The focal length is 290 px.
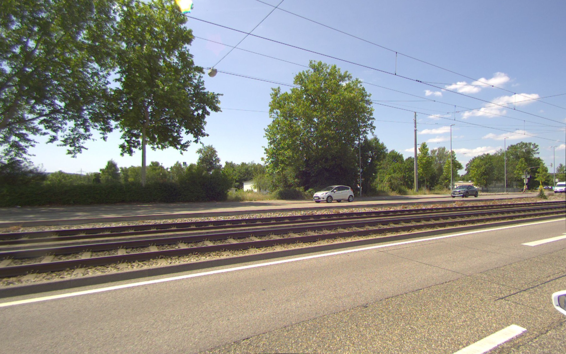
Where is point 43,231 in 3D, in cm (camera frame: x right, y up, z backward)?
(-712, -149, -853)

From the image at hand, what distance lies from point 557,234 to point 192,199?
2264 centimetres

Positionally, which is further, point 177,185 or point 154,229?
point 177,185

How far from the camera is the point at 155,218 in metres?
11.3

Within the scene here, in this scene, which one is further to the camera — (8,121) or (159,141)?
(159,141)

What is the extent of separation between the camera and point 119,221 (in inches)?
412

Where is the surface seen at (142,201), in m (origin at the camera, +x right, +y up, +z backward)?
(-10.67, -1.64, -21.72)

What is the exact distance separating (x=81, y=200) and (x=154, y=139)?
951 cm

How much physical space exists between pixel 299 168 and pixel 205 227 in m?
22.5

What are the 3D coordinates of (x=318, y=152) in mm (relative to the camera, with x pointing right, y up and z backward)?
(3665, 2871, -32279)

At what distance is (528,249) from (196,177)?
23.4 metres

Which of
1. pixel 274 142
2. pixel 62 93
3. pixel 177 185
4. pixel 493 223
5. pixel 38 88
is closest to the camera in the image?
pixel 493 223

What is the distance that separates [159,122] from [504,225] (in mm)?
25695

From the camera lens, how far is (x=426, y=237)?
7560 millimetres

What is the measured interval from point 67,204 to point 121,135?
8807mm

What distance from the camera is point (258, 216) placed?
12.1m

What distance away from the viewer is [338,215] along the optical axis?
1237cm

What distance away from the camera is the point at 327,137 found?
2977cm

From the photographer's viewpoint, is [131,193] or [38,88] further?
[131,193]

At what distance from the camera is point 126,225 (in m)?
9.68

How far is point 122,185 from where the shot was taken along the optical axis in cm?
2210

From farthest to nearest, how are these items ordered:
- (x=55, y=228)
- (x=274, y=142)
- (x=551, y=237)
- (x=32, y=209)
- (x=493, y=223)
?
(x=274, y=142)
(x=32, y=209)
(x=493, y=223)
(x=55, y=228)
(x=551, y=237)

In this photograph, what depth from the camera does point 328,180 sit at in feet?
108
